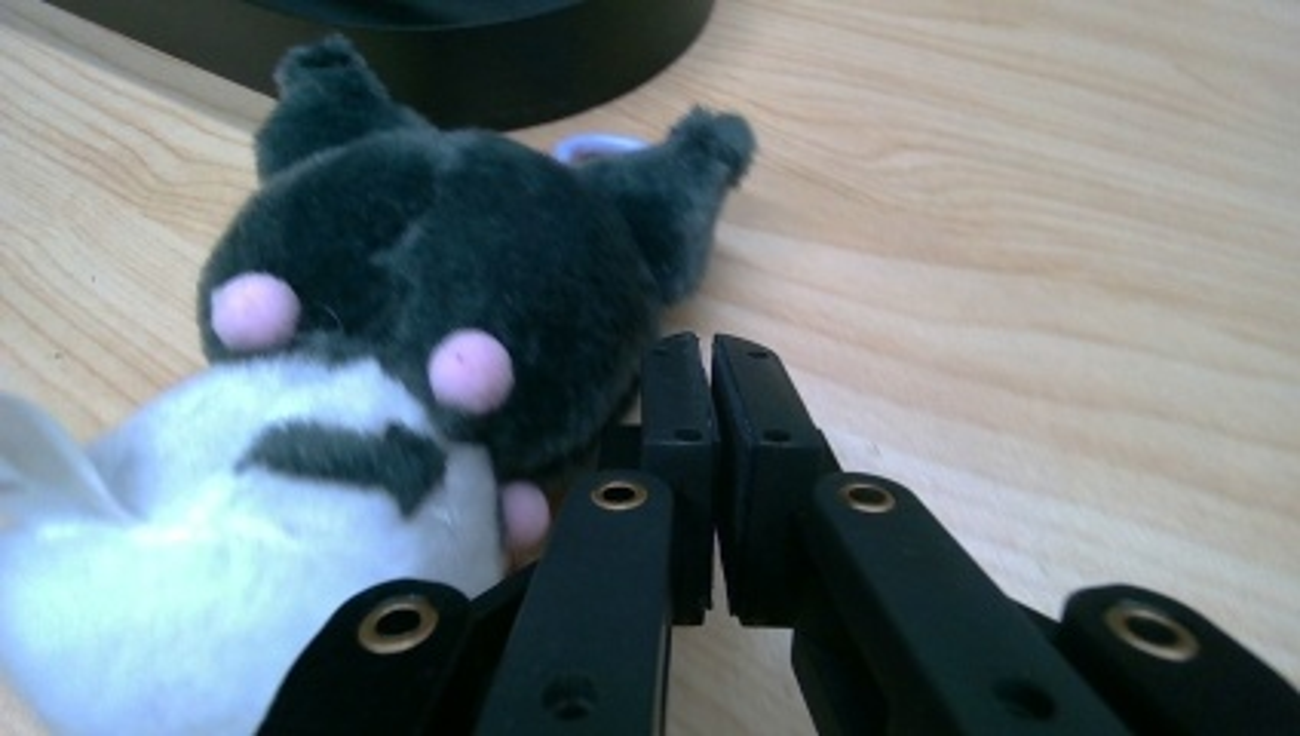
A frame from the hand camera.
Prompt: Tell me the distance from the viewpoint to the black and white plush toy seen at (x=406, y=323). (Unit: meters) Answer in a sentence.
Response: It's roughly 0.086 meters from the lens.

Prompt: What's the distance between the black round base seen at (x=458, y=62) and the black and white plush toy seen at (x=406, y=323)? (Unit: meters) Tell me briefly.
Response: ~0.097 meters

